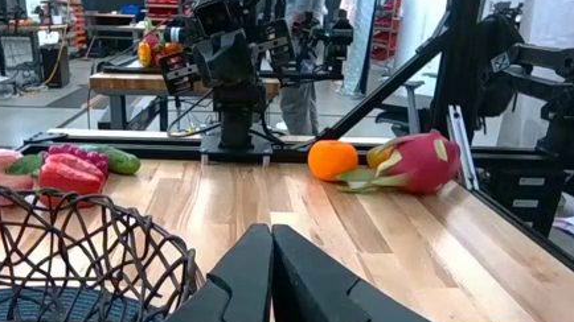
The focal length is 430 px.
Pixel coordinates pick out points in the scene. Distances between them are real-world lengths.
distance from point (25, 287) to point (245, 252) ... 15 in
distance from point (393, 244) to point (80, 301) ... 14 in
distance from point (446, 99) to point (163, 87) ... 48 in
